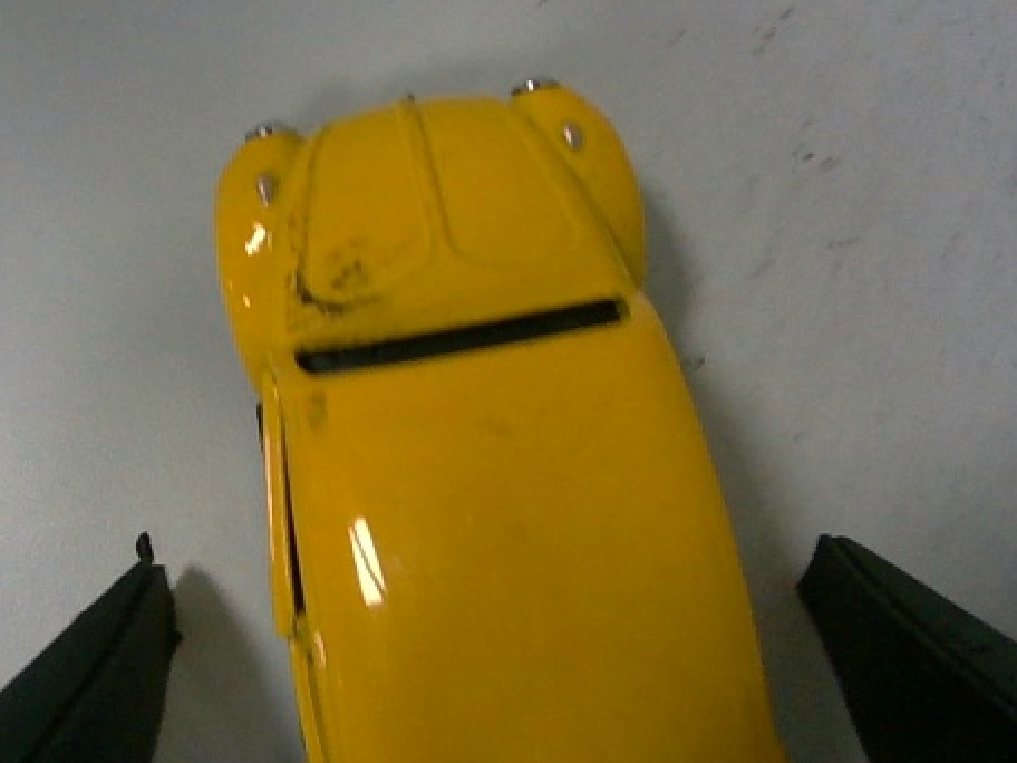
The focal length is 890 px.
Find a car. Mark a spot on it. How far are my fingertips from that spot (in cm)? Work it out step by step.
Where the fingertips would meet: pixel (449, 576), depth ≈ 10.0 cm
Car: pixel (491, 545), depth ≈ 7.9 cm
Forward = object depth - fingertip depth = 7.9 - 10.0 = -2.1 cm
Right of the fingertips ≈ 0.2 cm
Down from the fingertips ≈ -0.7 cm
Straight-line distance = sqrt(forward^2 + right^2 + down^2) = sqrt((-2.1)^2 + 0.2^2 + (-0.7)^2) = 2.2 cm
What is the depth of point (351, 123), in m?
0.10
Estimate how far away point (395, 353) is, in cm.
8.6
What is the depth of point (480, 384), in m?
0.08
